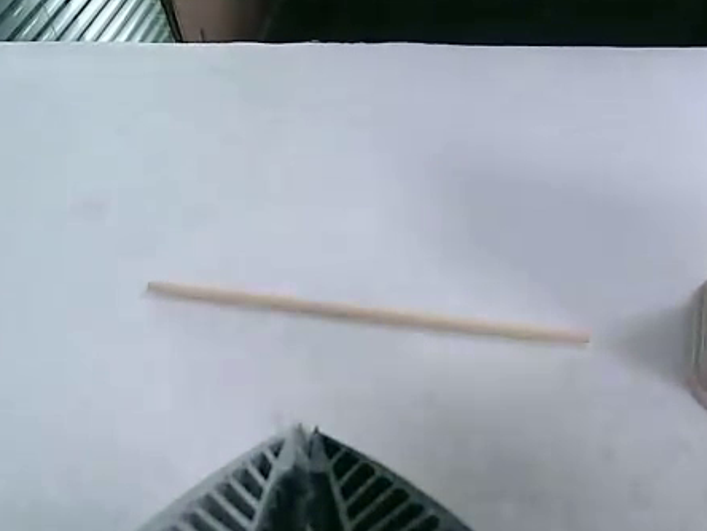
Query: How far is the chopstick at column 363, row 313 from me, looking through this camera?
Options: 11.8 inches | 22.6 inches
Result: 11.8 inches
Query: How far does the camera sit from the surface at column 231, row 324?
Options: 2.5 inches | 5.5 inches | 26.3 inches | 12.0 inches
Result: 12.0 inches
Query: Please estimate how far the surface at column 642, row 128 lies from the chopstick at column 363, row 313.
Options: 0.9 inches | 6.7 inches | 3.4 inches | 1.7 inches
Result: 6.7 inches
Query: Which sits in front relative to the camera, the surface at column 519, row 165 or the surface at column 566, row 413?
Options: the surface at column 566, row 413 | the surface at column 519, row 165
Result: the surface at column 566, row 413
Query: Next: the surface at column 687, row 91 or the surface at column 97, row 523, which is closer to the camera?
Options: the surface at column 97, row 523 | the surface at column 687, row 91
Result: the surface at column 97, row 523
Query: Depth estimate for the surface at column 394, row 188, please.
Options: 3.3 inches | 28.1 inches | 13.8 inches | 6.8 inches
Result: 13.8 inches
